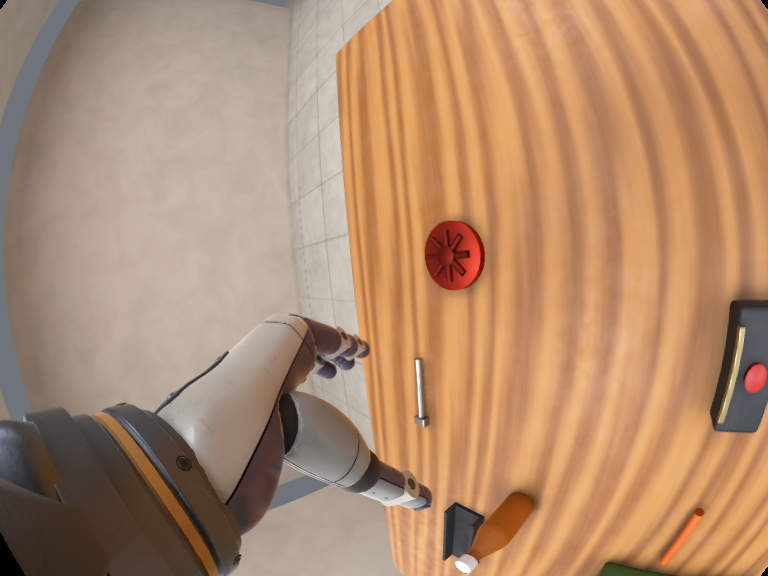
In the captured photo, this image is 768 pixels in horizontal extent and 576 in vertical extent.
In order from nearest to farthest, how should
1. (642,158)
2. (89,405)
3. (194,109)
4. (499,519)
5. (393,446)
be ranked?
(642,158) → (499,519) → (393,446) → (89,405) → (194,109)

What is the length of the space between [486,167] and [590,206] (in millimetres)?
141

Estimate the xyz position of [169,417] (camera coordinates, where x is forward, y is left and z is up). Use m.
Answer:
(0.058, 0.060, -0.036)

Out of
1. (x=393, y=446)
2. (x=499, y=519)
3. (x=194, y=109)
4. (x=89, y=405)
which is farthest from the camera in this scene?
(x=194, y=109)

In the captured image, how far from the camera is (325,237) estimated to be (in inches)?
92.96

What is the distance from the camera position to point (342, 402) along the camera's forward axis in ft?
8.401

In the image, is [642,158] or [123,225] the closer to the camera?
[642,158]

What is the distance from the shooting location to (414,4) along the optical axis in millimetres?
339

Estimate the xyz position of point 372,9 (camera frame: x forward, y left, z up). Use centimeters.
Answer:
(148.5, 9.0, 218.9)

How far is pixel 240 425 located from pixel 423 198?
0.403 metres

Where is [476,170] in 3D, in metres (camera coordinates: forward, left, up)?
(0.337, -0.120, 0.153)

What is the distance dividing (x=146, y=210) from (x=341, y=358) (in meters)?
2.865

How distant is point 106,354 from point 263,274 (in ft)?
6.000

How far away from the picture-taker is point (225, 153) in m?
2.388

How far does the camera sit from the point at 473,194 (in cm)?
34.8

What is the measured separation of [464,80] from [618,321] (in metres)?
0.363

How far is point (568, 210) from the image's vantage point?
0.837 feet

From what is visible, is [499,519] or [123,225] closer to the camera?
[499,519]

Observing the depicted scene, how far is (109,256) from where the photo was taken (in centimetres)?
171.3

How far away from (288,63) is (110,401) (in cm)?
427.8

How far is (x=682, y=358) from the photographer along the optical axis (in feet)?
0.544

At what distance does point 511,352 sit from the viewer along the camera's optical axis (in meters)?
0.334

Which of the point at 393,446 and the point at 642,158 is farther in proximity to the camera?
the point at 393,446
